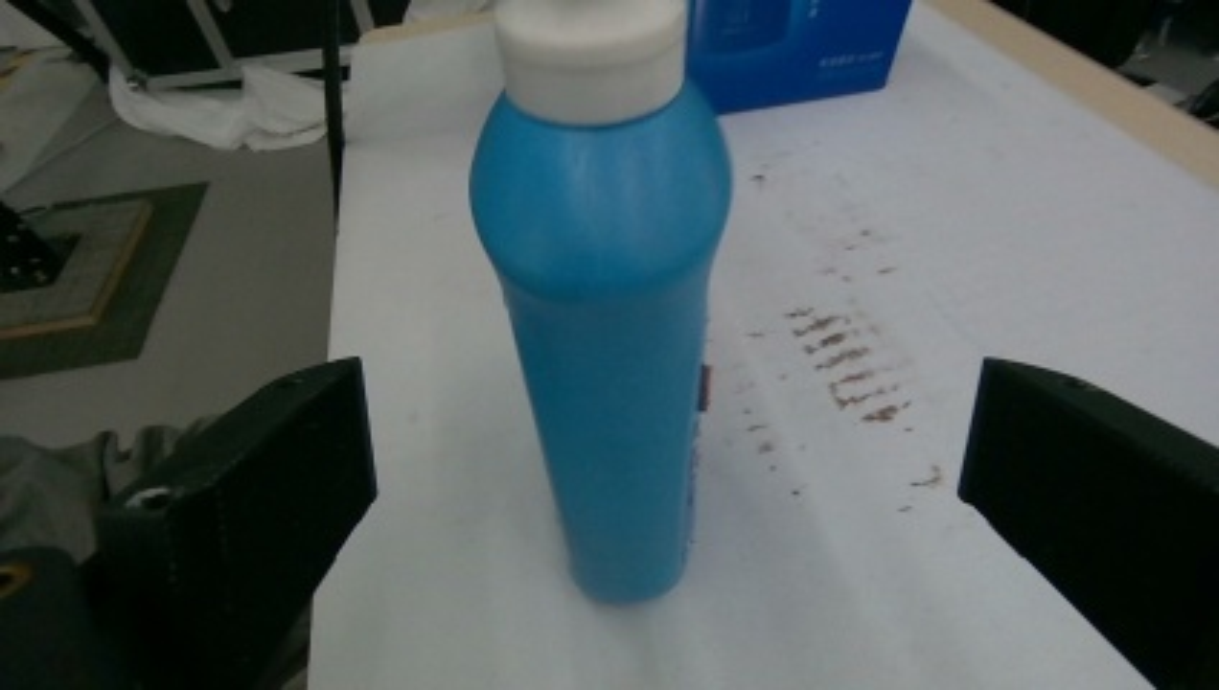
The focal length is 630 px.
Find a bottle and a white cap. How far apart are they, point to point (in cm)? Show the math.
Bottle: pixel (602, 171), depth ≈ 10.4 cm
White cap: pixel (590, 50), depth ≈ 9.5 cm
Difference across the image ≈ 1.6 cm
Depth difference = 10.4 - 9.5 = 0.9 cm
Total distance = √(difference across the image² + depth difference²) = √(1.6² + 0.9²) = 1.8 cm
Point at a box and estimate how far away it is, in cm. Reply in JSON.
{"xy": [780, 50], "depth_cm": 41.4}
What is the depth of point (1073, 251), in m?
0.331
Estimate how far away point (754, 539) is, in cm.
23.6
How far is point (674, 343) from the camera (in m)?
0.125
